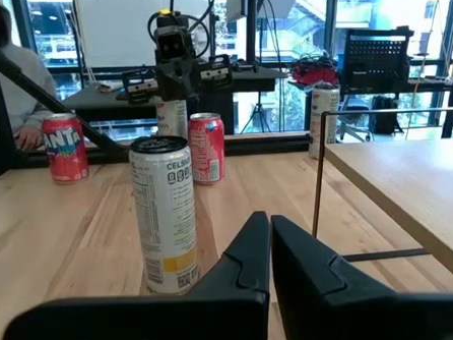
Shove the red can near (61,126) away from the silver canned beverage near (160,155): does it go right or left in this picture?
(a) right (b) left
b
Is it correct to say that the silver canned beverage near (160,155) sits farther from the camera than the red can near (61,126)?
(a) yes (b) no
b
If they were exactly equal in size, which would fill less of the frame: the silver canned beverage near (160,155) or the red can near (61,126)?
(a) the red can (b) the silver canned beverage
a
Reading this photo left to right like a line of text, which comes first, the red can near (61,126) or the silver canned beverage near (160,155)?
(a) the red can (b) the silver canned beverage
a
